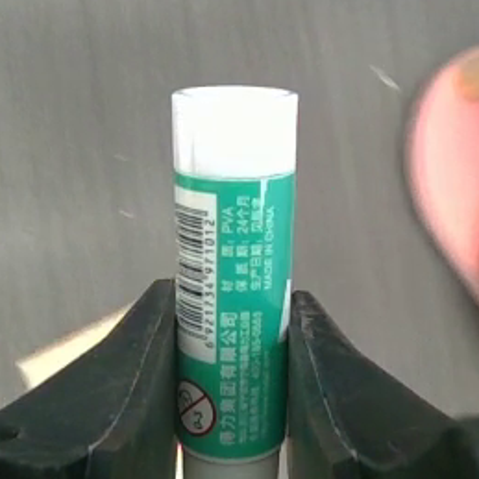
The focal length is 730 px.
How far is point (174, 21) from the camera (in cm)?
46.5
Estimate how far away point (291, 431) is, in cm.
11.7
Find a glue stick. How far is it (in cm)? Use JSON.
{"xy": [232, 132], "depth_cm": 10.5}
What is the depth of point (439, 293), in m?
0.513
